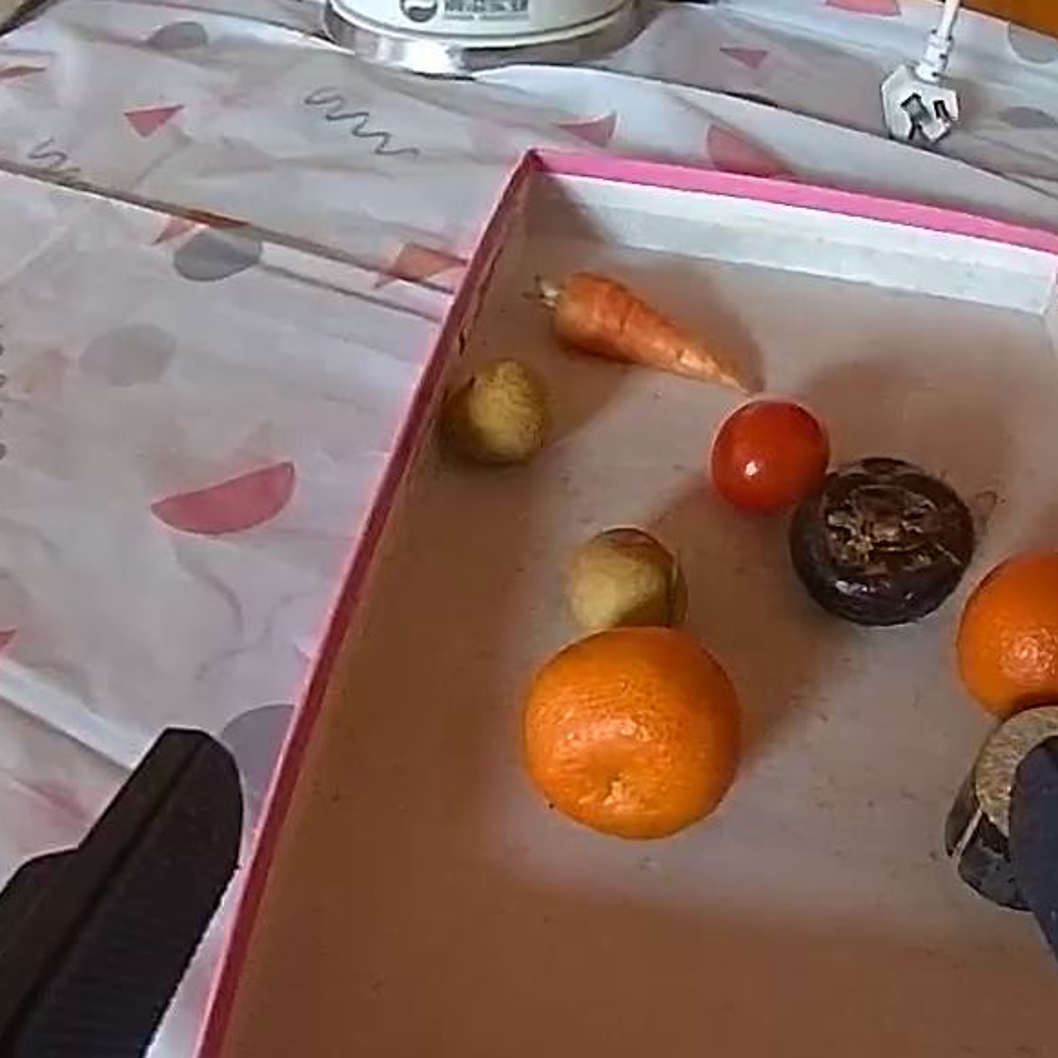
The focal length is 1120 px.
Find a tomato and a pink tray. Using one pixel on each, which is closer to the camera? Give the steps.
Tomato: at (769, 456), depth ≈ 26.6 cm
Pink tray: at (341, 623), depth ≈ 21.2 cm
Depths: 21.2 < 26.6
Closer: pink tray
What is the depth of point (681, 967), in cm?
19.0
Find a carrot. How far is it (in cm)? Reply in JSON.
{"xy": [632, 326], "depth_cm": 31.1}
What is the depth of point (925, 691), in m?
0.24
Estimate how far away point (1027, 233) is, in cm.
34.9
